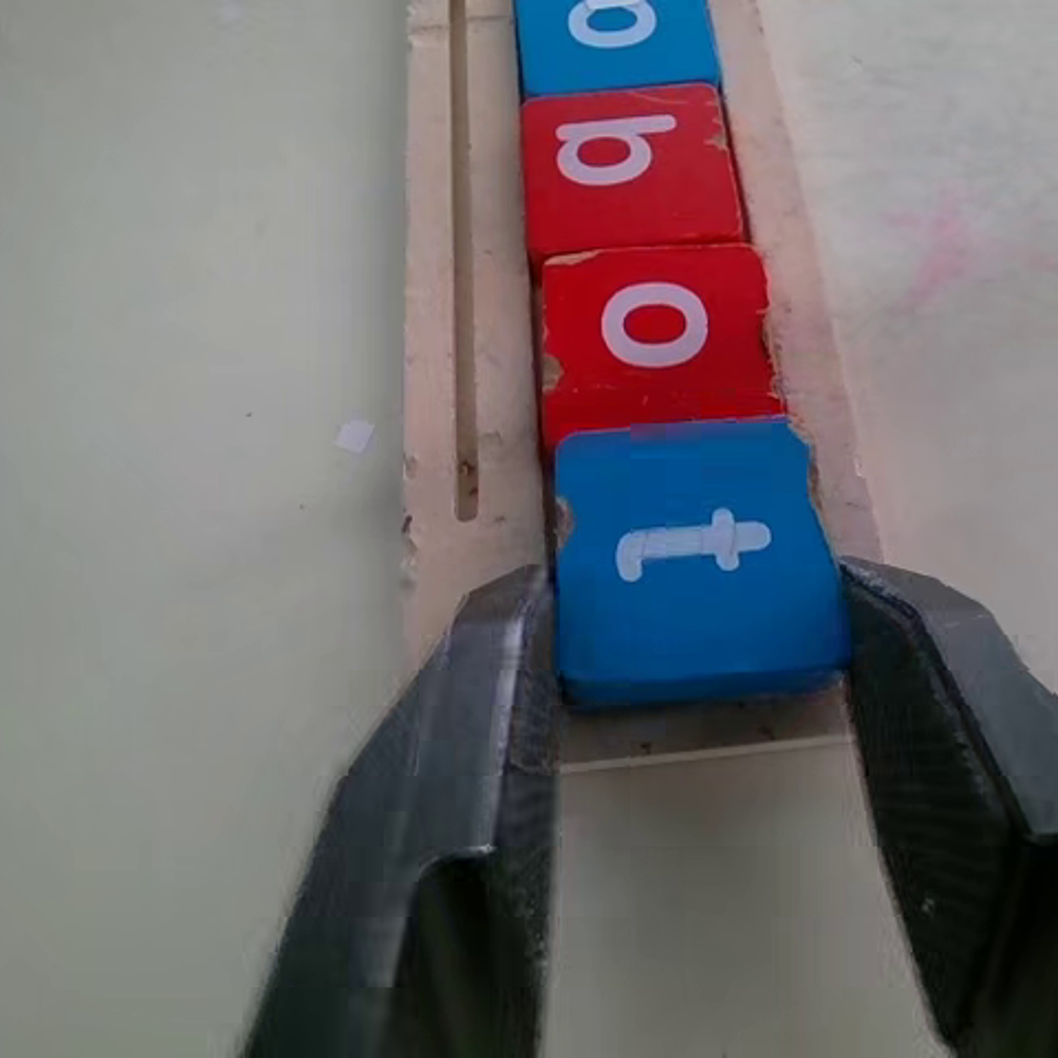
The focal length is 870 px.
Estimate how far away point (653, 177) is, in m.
0.13
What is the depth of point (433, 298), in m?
0.13
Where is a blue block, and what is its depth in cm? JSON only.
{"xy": [697, 567], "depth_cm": 9.5}
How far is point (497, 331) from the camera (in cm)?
12.6
